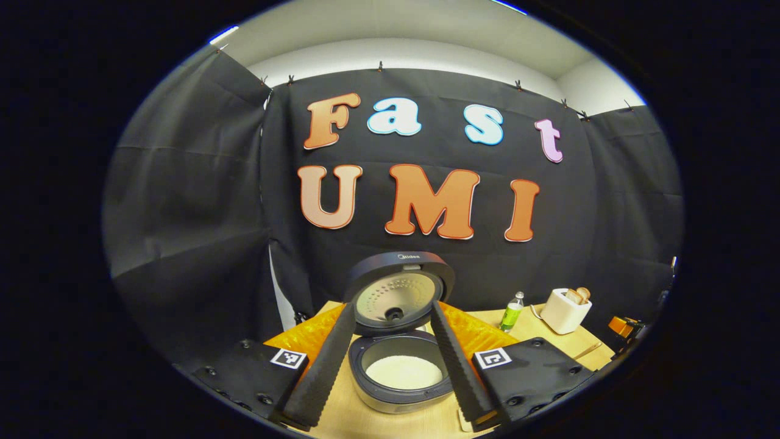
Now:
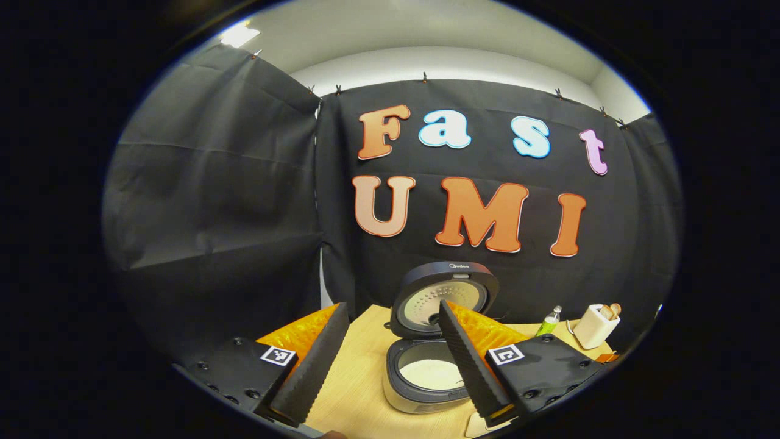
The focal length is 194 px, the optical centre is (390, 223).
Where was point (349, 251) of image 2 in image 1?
[298, 246]
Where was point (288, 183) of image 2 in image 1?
[232, 177]
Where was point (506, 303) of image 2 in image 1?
[463, 291]
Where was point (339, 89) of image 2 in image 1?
[291, 79]
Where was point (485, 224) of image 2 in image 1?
[436, 211]
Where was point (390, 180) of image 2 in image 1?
[336, 170]
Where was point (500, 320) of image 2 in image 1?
[461, 307]
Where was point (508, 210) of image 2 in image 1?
[459, 196]
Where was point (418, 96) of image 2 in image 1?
[371, 84]
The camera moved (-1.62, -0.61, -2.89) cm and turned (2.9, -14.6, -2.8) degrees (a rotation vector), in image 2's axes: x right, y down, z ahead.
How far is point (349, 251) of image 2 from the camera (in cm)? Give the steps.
Same point in image 1: (298, 246)
Lens distortion: too large to triangulate
Estimated depth ≈ 108.3 cm
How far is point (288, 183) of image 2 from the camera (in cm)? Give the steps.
Same point in image 1: (232, 177)
Lens distortion: too large to triangulate
Estimated depth ≈ 83.2 cm
